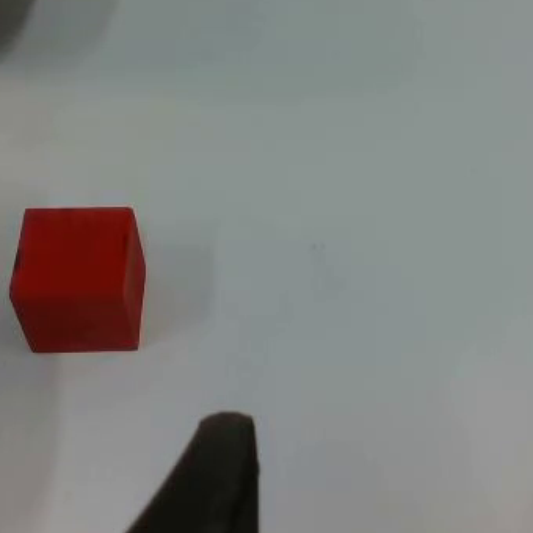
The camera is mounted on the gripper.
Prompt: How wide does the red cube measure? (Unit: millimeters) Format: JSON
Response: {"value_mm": 62}

